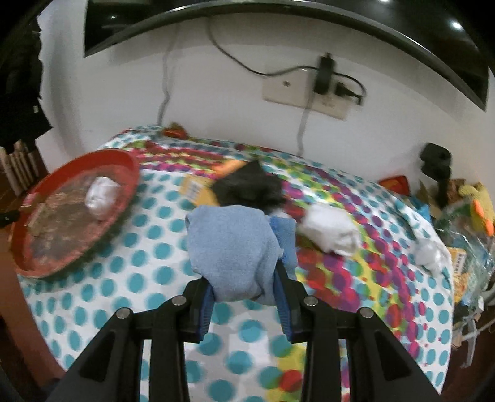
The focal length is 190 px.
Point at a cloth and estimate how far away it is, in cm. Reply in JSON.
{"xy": [232, 245], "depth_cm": 10.4}
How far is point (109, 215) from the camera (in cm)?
24.0
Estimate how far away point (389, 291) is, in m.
0.18
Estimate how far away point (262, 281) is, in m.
0.10
